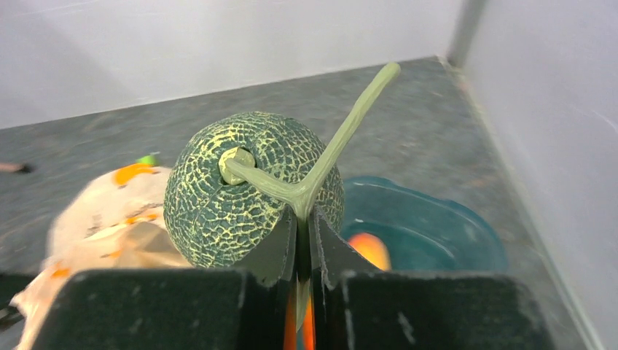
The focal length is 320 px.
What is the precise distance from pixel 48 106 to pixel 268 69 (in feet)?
1.685

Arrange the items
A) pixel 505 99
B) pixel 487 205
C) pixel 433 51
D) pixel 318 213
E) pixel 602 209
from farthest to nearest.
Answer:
pixel 433 51 → pixel 505 99 → pixel 487 205 → pixel 602 209 → pixel 318 213

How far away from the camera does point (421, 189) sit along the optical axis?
1.738ft

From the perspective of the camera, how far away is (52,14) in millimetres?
545

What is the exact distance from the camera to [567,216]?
1.478 feet

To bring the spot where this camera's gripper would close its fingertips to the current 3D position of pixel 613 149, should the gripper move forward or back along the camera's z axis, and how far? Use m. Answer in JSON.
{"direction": "forward", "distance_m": 0.215}

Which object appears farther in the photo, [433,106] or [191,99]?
[191,99]

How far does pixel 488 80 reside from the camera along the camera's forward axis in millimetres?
598

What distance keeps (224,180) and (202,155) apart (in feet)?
0.061

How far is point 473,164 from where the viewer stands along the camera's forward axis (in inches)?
21.29

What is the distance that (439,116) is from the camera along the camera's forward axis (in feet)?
1.976

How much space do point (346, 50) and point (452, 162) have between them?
1.045 feet

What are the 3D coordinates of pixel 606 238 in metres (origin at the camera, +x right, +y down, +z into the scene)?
(0.377, 0.079, 0.393)

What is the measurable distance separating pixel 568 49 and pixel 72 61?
0.842 meters

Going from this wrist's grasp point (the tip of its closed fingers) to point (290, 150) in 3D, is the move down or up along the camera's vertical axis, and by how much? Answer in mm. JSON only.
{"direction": "up", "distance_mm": 30}

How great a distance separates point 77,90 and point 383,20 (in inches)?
26.20

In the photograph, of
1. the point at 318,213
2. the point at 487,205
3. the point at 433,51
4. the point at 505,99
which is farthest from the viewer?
the point at 433,51

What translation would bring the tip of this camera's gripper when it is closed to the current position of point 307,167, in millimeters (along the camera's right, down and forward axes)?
(1, -21, 6)

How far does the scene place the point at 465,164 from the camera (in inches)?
21.37

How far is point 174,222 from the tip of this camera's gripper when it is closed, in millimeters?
67

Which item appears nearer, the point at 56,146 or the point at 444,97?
the point at 444,97

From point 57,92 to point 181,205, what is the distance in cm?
73.9

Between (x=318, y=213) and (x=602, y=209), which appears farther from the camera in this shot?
(x=602, y=209)

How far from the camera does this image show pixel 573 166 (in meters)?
0.427

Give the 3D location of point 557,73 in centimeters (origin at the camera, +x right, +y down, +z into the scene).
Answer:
(34.5, -14.2, 43.0)

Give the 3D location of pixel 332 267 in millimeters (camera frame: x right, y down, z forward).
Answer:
(6, 23, 78)

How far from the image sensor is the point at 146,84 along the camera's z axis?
0.688m
